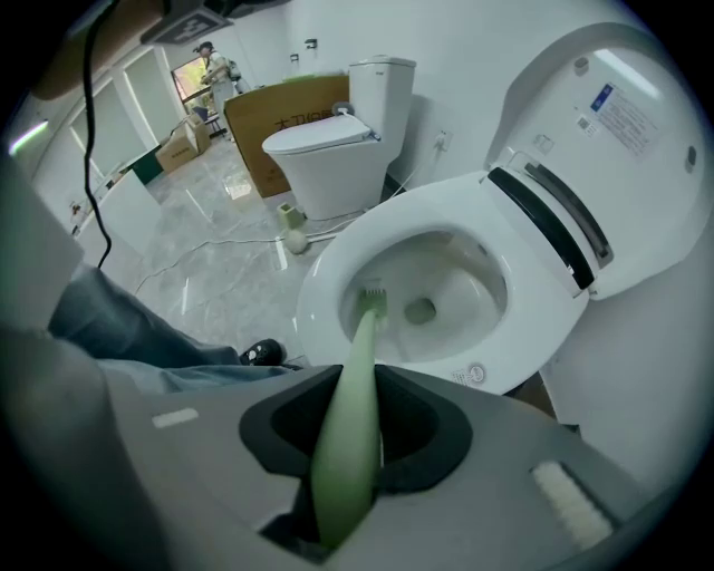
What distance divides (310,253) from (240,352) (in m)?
0.508

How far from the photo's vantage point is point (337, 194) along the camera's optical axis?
2.347 feet

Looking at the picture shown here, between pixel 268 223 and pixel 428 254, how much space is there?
844 mm

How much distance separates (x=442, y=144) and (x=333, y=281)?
2.291ft

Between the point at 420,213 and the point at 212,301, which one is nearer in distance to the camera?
the point at 420,213

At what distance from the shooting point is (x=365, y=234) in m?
0.247

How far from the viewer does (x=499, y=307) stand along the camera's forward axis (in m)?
0.310

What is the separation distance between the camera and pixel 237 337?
56.2cm

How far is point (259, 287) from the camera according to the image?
2.174 feet

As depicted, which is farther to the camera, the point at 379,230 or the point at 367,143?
the point at 367,143

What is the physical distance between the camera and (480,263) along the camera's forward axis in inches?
13.57

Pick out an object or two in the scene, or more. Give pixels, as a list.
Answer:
- toilet brush (360, 334)

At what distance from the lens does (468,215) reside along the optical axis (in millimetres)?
269

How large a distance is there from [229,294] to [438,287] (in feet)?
2.729

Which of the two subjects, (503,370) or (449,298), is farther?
(449,298)

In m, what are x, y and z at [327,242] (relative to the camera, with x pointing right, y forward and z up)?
(-0.157, 0.774, 0.186)

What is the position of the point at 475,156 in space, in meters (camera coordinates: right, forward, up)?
(0.382, 0.415, 0.416)

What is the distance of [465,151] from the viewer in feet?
1.436
